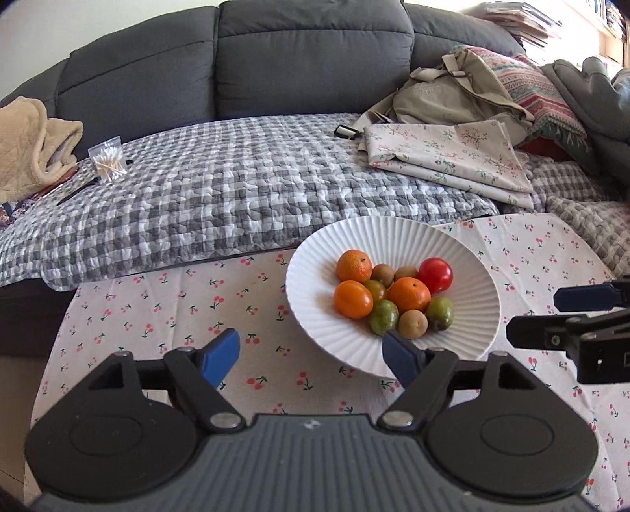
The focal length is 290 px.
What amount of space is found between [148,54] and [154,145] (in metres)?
0.353

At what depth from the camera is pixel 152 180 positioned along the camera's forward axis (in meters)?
0.408

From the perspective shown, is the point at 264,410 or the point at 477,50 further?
the point at 477,50

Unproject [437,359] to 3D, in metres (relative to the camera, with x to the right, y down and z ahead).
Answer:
(0.042, 0.031, 0.087)

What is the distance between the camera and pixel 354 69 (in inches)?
26.56

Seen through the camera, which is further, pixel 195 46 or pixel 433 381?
pixel 195 46

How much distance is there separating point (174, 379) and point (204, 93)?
867mm

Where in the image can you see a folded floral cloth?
[445,154]

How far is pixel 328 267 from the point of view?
0.310m

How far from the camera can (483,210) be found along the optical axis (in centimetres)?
37.8

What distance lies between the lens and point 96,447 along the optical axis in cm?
4.0

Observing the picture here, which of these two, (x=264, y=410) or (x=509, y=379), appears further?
(x=264, y=410)

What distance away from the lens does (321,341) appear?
22.5 centimetres

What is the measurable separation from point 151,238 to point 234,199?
0.127 meters

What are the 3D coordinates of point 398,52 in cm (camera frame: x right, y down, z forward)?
(25.8, -62.4, 67.0)

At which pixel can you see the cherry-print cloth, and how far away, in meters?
(157, 307), 0.311 meters

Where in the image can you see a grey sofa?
[307, 54]

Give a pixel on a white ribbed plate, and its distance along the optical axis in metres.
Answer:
(465, 252), 0.307 metres

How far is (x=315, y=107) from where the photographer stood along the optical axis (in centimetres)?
72.6

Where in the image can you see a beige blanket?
[28,145]

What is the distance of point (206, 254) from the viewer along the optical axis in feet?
1.174

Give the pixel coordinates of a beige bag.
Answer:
(452, 91)

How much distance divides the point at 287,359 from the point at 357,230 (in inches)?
6.69
